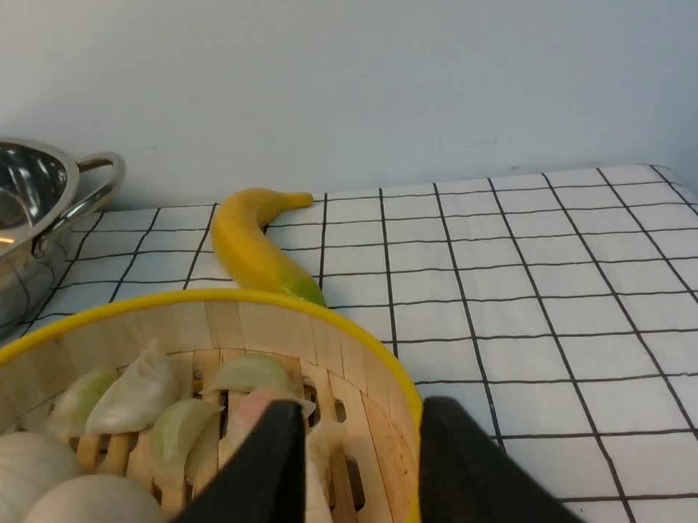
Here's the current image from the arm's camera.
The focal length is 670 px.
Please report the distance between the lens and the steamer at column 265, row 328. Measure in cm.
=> 35.9 cm.
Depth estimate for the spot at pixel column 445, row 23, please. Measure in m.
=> 0.511 m.
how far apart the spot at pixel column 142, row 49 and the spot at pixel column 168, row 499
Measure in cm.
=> 35.6 cm.
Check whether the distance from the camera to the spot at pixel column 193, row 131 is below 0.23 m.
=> No.
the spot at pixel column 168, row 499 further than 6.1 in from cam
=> Yes.
